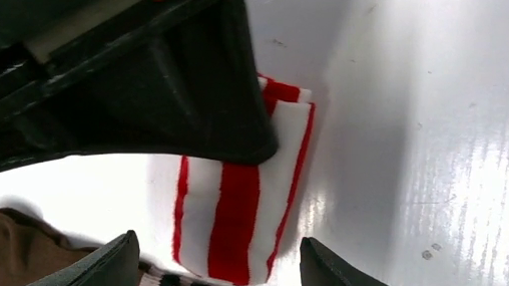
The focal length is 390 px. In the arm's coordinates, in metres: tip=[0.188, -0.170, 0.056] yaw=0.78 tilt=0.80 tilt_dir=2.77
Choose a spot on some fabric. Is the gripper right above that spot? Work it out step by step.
Fabric: at (231, 207)
Where the gripper would land: (229, 237)
Offset right in the image ≈ 0.000 m
Offset up in the image ≈ 0.013 m
Image right, in the arm's axes = (cos(yaw), sin(yaw)) = (cos(0.78), sin(0.78)) = (0.711, 0.703)
Image up, in the arm's axes = (-sin(yaw), cos(yaw)) = (-0.703, 0.711)
Move = offset right × image right + offset up × image up = 0.000 × (0.711, 0.703) + 0.013 × (-0.703, 0.711) = (-0.009, 0.009) m
Goal = tip + move = (0.188, -0.170) + (-0.009, 0.009) = (0.179, -0.161) m
Distance to move = √((-0.009)² + 0.009²) = 0.013 m
Lined up (within 0.02 m)? 0.013 < 0.02, so yes
